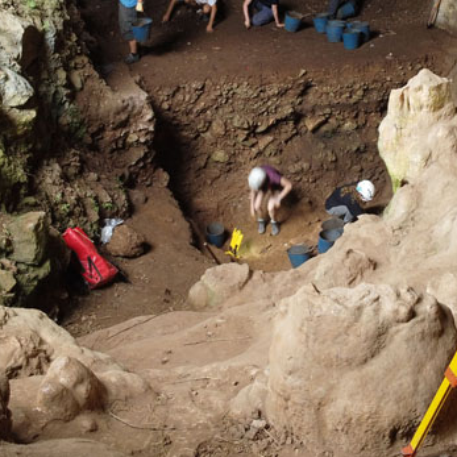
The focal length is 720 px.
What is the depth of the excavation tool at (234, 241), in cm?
946.1
